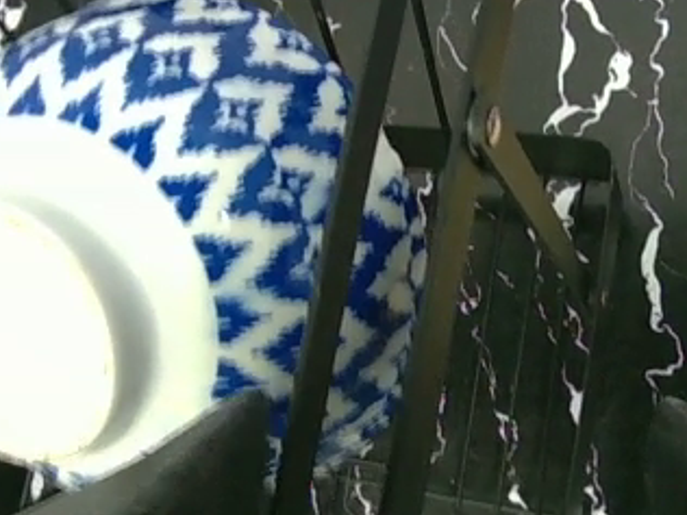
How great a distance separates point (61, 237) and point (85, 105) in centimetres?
2.5

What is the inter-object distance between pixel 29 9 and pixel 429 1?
0.867 feet

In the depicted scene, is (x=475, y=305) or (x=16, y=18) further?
(x=16, y=18)

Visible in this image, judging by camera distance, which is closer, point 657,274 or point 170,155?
point 170,155

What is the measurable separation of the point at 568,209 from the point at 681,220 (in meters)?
0.053

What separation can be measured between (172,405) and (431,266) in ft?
0.173

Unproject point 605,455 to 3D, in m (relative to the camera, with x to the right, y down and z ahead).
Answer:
(0.035, 0.027, 0.110)

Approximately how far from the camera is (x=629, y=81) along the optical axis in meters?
0.402

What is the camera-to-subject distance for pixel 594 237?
39.0 cm

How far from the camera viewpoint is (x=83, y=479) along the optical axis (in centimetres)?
17.1

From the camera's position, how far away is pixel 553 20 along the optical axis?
426 mm

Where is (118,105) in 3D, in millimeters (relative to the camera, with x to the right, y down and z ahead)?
(-38, -26, 155)

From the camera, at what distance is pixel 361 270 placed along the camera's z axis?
6.35 inches

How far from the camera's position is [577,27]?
420mm

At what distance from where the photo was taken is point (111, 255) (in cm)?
14.9

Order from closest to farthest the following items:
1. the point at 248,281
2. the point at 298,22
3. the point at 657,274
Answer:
the point at 248,281 → the point at 657,274 → the point at 298,22

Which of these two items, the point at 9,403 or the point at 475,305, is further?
the point at 475,305

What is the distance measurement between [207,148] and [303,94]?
0.90 inches

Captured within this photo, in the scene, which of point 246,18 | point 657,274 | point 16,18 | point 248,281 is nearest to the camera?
point 248,281

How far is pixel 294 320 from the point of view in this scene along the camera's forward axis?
15.3 cm

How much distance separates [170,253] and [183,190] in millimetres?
11

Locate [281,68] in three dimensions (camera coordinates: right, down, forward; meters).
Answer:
(-0.011, -0.035, 0.165)

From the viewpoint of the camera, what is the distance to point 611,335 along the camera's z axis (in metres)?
0.377
